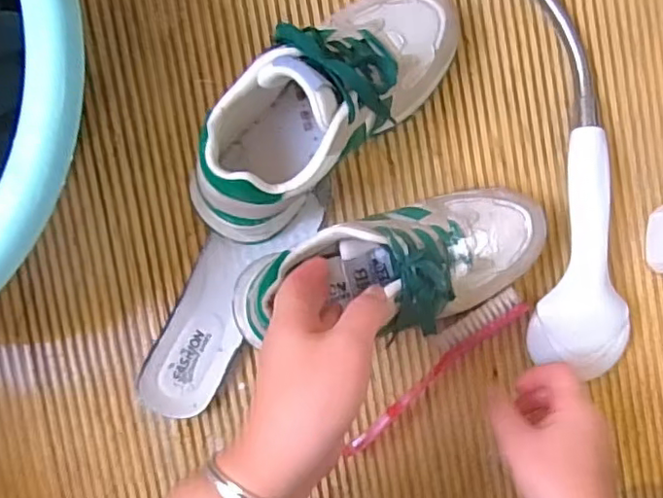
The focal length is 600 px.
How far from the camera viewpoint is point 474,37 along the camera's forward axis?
0.494 metres

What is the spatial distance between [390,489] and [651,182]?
34.4 cm

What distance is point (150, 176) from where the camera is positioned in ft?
1.675

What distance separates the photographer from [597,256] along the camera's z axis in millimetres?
456

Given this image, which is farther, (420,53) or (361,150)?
(361,150)

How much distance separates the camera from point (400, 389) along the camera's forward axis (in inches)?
19.41

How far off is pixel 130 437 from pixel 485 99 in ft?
1.335

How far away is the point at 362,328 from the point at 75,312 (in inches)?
11.90

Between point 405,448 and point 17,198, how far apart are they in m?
0.337

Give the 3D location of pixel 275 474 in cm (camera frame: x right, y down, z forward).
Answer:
(-2.5, 10.6, 27.5)

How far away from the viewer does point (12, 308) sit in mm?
509

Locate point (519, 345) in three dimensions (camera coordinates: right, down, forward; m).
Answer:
(0.162, 0.083, 0.486)

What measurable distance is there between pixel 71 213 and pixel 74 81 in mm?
168

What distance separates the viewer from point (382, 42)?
43.6 cm

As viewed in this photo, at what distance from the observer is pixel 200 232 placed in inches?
19.96

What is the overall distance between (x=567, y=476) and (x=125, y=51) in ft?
1.505

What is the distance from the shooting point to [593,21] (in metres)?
0.488

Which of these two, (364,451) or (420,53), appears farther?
(364,451)

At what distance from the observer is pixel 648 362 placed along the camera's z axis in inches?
18.99

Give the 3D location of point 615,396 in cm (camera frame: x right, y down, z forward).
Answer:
(24.8, 12.8, 48.3)
